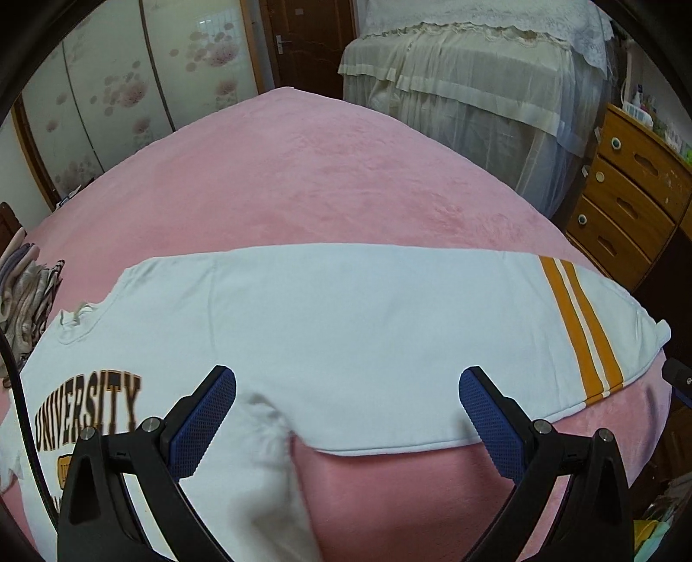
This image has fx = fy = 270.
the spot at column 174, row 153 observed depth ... 625 mm
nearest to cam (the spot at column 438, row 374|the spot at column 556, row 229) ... the spot at column 438, row 374
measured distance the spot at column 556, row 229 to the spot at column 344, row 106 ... 591 mm
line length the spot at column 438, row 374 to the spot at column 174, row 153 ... 900 mm
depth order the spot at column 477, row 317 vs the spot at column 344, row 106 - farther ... the spot at column 344, row 106
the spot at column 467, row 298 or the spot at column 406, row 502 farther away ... the spot at column 467, row 298
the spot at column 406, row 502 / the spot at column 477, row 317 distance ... 137 mm
